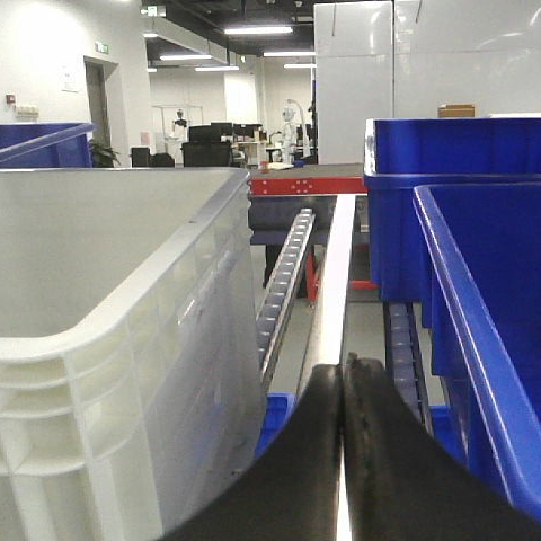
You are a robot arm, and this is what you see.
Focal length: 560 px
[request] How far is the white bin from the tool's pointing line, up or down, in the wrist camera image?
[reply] 2.5 in down
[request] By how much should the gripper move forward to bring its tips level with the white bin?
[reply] 3.5 in
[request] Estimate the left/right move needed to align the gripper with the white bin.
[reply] 3.4 in left
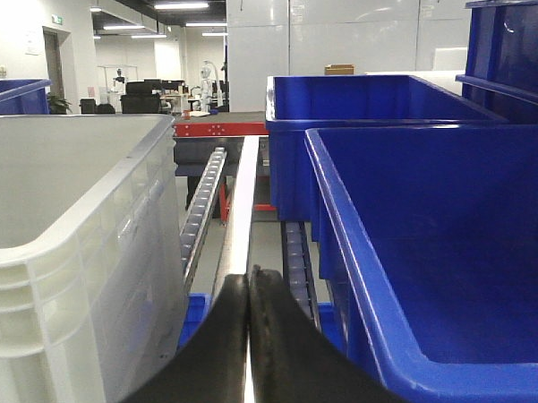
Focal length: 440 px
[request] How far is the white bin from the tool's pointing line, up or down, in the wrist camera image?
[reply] 2.6 in down
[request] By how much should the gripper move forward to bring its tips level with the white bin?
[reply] 3.7 in
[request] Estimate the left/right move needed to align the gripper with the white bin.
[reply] 3.5 in left
